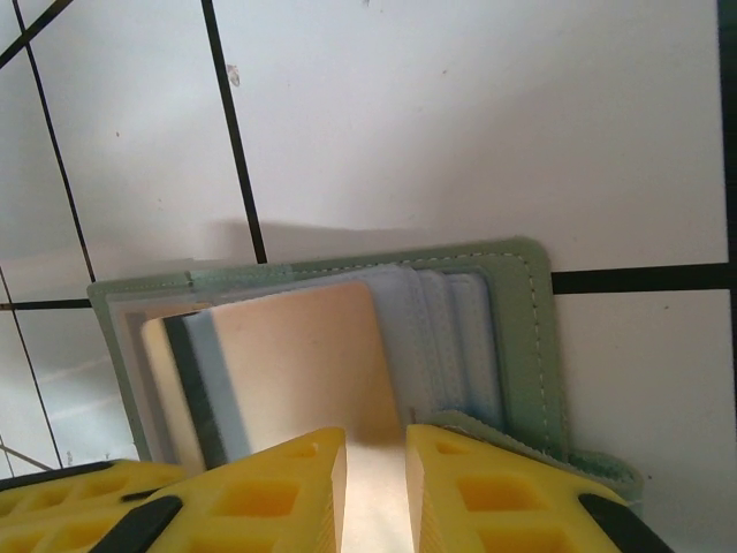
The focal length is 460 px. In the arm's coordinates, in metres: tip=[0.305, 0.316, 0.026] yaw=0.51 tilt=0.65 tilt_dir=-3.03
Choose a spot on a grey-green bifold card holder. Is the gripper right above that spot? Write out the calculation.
Grey-green bifold card holder: at (504, 273)
Spot straight below the gripper: (393, 436)
Offset right in the picture ≈ 0.021 m
Offset up in the picture ≈ 0.037 m
Picture right, in the arm's axes = (cos(yaw), sin(yaw)) = (cos(0.51), sin(0.51)) = (0.873, 0.488)
Picture up, in the arm's axes = (-sin(yaw), cos(yaw)) = (-0.488, 0.873)
Move = offset right × picture right + offset up × picture up = 0.021 × (0.873, 0.488) + 0.037 × (-0.488, 0.873) = (0.000, 0.043) m
Target = tip + move = (0.305, 0.316) + (0.000, 0.043) = (0.305, 0.359) m
Length of the move = √(0.000² + 0.043²) = 0.043 m
Lined up (within 0.02 m)? 0.043 ≥ 0.02, so no
